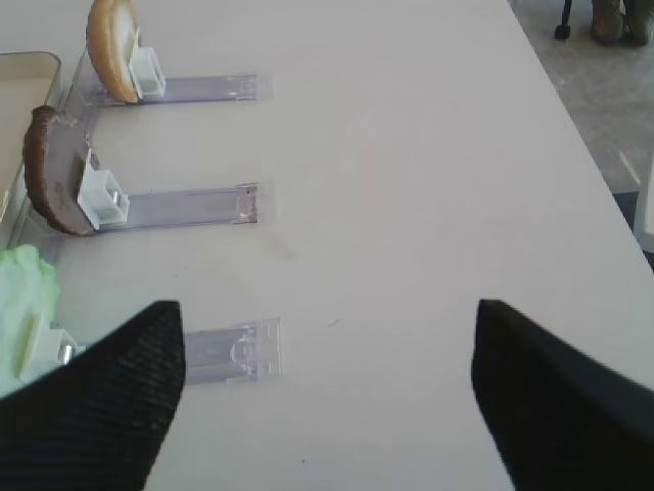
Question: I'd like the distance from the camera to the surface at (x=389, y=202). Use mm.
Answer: 402

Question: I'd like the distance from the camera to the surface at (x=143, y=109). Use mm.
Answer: 469

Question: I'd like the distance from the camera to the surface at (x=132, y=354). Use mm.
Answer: 93

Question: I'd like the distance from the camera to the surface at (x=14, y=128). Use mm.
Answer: 456

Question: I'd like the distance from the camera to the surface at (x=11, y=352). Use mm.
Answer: 272

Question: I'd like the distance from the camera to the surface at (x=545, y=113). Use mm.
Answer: 464

